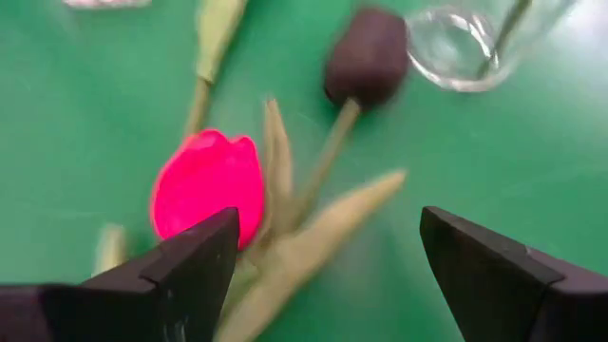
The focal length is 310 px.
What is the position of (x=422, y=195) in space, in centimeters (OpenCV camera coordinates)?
(5.3, 1.2, 13.7)

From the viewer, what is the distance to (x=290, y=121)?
145 mm

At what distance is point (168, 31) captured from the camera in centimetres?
15.9

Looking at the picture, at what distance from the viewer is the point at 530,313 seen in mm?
64

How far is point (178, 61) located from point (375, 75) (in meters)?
0.098

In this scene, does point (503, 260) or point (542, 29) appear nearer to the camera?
point (503, 260)

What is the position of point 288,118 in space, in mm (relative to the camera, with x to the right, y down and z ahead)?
(-7, -24, 145)

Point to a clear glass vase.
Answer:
(471, 43)

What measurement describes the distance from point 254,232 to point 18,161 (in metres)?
0.112

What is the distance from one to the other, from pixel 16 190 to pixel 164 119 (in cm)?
6.8

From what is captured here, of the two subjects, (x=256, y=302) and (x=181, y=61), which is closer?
(x=256, y=302)

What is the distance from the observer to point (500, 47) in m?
0.164

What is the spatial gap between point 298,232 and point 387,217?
0.133 feet

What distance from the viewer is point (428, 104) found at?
0.494 ft

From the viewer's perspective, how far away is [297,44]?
158 mm

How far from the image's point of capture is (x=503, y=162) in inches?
5.65

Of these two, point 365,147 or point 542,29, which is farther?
point 542,29

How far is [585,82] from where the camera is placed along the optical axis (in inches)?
6.28
